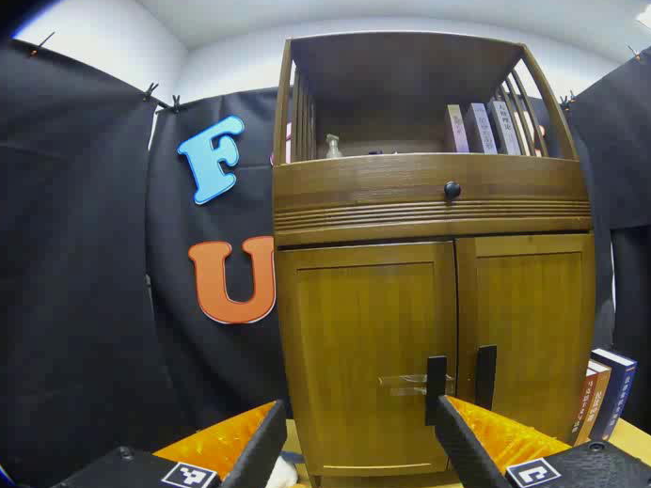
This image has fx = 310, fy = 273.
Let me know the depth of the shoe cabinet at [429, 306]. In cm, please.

40.8 cm.

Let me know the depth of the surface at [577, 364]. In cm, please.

34.2 cm.

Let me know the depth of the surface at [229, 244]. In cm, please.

91.0 cm.

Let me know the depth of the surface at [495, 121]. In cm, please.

61.4 cm.

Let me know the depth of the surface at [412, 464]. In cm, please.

39.8 cm.

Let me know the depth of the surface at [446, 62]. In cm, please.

56.8 cm.

